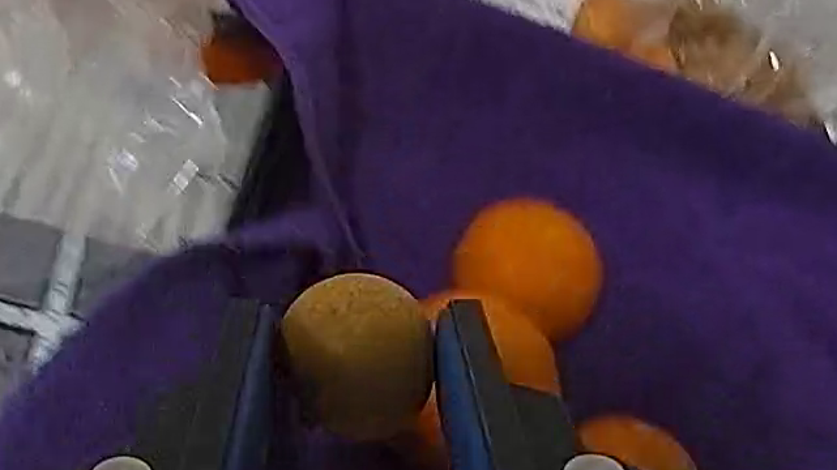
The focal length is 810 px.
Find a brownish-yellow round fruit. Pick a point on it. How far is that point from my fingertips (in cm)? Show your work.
Where the fingertips would meet: at (356, 325), depth ≈ 13.1 cm
Brownish-yellow round fruit: at (357, 357), depth ≈ 11.2 cm
Forward = object depth - fingertip depth = 11.2 - 13.1 = -1.9 cm
Right of the fingertips ≈ 0.0 cm
Down from the fingertips ≈ 0.0 cm
Total distance = √(forward² + right² + down²) = √((-1.9)² + 0.0² + 0.0²) = 1.9 cm
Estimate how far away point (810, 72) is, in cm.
32.2
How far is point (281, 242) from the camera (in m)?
0.16
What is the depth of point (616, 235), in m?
0.26
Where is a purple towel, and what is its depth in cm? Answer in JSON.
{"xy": [733, 259], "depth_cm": 26.6}
